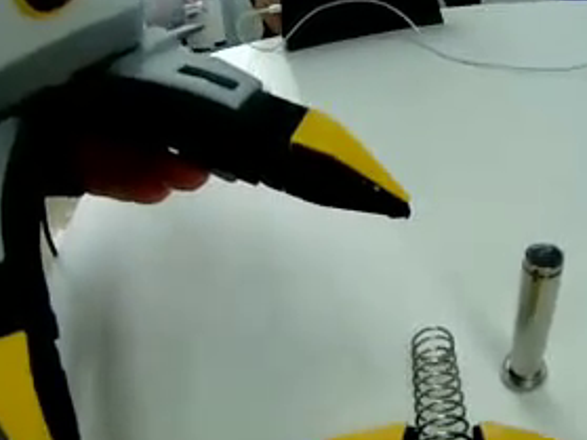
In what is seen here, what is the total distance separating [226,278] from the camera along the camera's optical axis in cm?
22.2

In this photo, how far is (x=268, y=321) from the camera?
19.2 centimetres

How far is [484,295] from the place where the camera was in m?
0.17

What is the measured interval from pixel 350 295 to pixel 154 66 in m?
0.13

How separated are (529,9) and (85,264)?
28.85 inches

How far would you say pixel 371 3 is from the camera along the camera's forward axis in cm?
53.8

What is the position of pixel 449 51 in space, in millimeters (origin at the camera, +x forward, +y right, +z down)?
(452, 166, -192)

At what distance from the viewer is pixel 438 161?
0.27m

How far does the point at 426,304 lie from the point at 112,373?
14.8cm

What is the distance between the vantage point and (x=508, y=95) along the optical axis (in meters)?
0.33

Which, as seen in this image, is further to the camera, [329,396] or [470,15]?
[470,15]

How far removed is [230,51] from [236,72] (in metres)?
0.53

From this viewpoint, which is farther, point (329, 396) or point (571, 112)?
point (571, 112)

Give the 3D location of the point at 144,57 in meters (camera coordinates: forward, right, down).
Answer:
(0.164, -0.064, -0.062)

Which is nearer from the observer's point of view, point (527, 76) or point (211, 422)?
point (211, 422)

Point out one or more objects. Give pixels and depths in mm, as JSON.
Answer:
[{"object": "small coil spring", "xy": [438, 382], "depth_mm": 145}, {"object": "bare metal pin", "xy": [533, 312], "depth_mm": 110}]

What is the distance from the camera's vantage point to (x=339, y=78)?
433mm

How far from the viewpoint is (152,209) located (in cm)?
30.0
